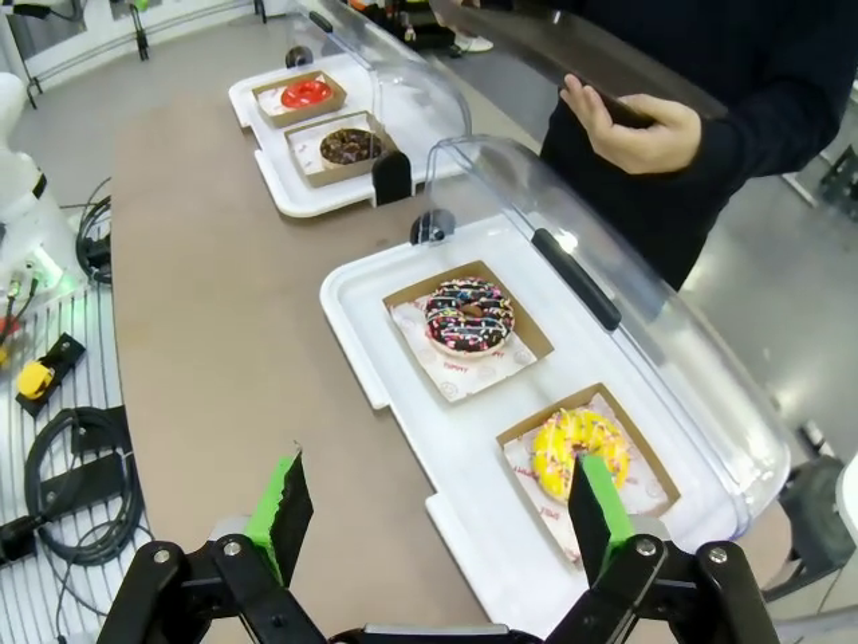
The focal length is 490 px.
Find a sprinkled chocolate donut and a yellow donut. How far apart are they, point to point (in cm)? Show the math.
Sprinkled chocolate donut: pixel (469, 314), depth ≈ 50.3 cm
Yellow donut: pixel (570, 432), depth ≈ 42.7 cm
Gap in the image plane ≈ 14.1 cm
Depth gap = 50.3 - 42.7 = 7.6 cm
Distance = √(gap in the image plane² + depth gap²) = √(14.1² + 7.6²) = 16.0 cm
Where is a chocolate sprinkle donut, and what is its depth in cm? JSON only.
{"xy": [346, 146], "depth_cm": 67.7}
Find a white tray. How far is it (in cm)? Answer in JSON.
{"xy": [519, 576], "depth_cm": 38.3}
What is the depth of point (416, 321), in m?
0.52
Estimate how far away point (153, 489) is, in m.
0.41
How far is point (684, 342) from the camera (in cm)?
31.7
